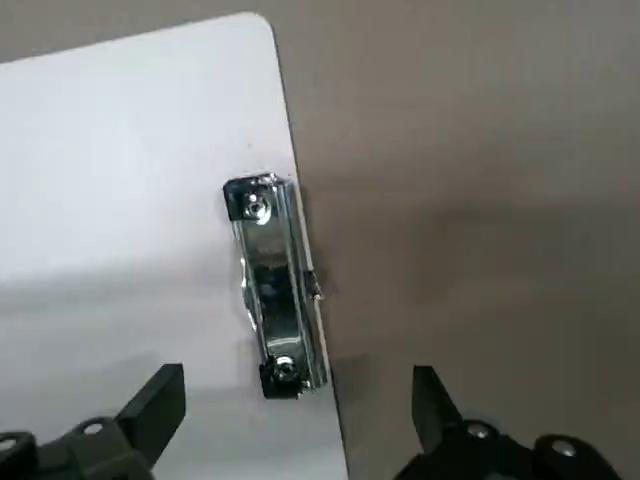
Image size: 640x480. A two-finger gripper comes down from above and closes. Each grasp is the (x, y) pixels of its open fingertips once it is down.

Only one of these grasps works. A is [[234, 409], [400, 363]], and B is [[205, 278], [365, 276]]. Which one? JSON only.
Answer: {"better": "B", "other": "off_balance"}

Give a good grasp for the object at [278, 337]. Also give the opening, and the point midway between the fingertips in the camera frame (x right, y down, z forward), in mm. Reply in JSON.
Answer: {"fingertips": [[222, 296], [347, 278]], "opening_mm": 54, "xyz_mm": [-16, 18, 165]}

